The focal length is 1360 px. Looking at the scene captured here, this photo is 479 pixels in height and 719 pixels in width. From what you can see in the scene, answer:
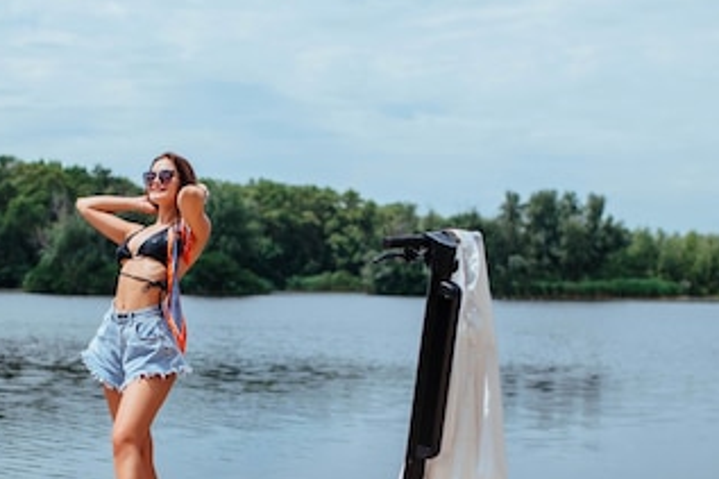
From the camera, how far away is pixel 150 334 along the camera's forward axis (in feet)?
20.3

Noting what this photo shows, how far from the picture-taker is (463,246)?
4729 millimetres

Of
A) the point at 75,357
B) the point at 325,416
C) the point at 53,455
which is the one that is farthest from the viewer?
the point at 75,357

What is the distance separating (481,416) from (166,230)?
2165 millimetres

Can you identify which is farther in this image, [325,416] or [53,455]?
[325,416]

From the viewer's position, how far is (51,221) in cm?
7337

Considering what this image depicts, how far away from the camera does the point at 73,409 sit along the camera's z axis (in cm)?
1974

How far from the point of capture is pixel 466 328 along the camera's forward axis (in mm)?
4685

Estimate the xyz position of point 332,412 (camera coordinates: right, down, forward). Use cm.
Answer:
(-41, 262, 2060)

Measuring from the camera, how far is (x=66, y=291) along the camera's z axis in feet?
226

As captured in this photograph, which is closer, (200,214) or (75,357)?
(200,214)

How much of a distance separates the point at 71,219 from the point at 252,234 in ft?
43.0

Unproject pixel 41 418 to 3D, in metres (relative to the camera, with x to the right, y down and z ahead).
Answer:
(-4.36, 2.46, 18.50)

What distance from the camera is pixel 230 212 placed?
249ft

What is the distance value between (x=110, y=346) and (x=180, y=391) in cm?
1719

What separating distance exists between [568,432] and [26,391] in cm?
878

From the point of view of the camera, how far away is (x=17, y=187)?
3122 inches

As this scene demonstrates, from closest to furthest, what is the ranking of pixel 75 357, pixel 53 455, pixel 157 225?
pixel 157 225 < pixel 53 455 < pixel 75 357

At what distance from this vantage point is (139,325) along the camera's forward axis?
622 cm

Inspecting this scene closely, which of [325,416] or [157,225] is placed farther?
[325,416]

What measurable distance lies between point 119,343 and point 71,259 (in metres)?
63.1

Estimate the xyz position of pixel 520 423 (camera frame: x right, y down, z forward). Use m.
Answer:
(2.41, 2.75, 20.41)

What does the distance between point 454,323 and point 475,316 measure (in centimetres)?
7
